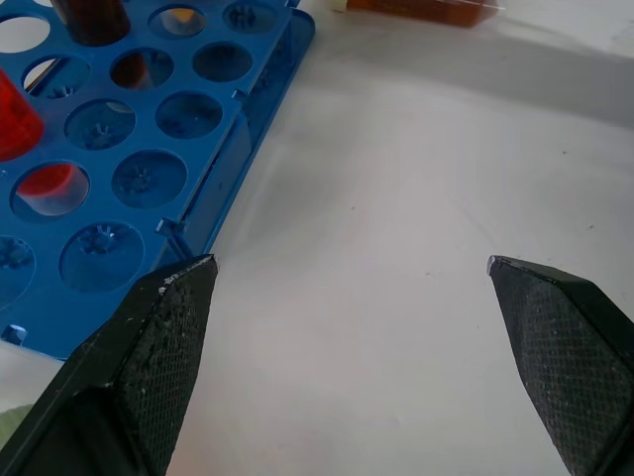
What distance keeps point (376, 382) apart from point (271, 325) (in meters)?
0.051

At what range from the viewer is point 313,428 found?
0.156m

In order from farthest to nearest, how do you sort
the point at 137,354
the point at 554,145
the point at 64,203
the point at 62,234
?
the point at 554,145 > the point at 64,203 > the point at 62,234 > the point at 137,354

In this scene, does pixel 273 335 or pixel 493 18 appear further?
pixel 493 18

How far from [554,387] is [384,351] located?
9.8 cm

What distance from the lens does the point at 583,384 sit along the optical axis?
0.067m

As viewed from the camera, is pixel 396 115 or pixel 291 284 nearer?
pixel 291 284

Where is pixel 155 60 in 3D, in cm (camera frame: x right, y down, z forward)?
(-8.0, -8.8, 19.2)

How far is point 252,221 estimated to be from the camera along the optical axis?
19.7 cm

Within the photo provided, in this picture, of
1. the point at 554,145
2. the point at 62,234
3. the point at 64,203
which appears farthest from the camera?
the point at 554,145

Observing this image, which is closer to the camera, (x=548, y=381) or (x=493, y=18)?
(x=548, y=381)

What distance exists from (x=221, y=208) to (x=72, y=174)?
6.7 centimetres

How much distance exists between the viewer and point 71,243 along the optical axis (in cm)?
14.1

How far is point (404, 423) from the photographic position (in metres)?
0.158

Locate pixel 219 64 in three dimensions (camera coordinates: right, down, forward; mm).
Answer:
(-47, -85, 190)

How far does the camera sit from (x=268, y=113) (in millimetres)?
226

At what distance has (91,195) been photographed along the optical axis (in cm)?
14.7

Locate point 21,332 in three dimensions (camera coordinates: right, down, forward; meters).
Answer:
(-0.098, 0.031, 0.128)

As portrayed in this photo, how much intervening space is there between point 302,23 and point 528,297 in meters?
0.240

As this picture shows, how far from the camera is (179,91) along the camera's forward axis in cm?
17.2

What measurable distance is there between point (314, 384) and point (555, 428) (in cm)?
10.2

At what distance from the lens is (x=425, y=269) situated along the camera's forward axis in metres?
0.189

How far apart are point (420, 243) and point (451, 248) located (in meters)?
0.016
